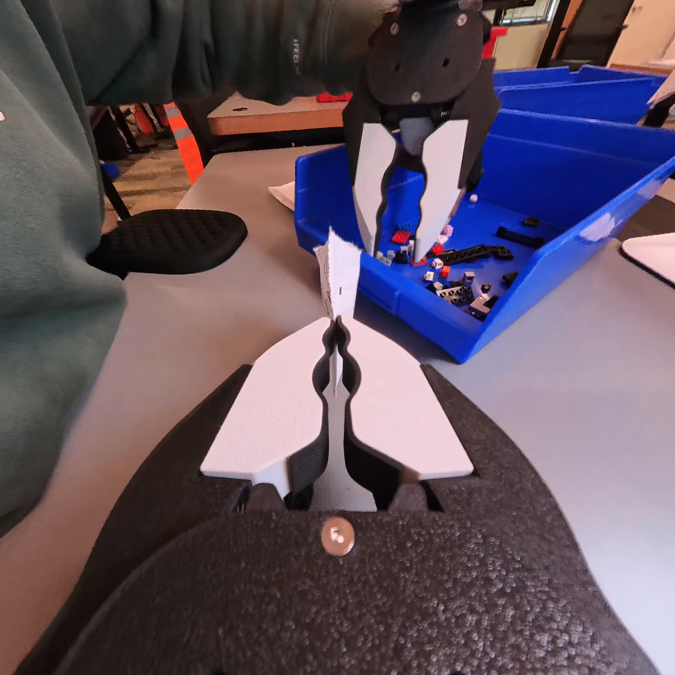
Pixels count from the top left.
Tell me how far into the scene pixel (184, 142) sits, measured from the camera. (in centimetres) 183.9 cm from the camera.
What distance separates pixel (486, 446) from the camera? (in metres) Depth: 0.069 m.
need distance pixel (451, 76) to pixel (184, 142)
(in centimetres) 225.9 cm or so.
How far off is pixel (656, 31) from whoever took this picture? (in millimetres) I'd estimate 3106 mm.
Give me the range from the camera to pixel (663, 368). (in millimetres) It's roughly 204 mm from the lens.
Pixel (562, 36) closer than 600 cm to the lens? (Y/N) Y.
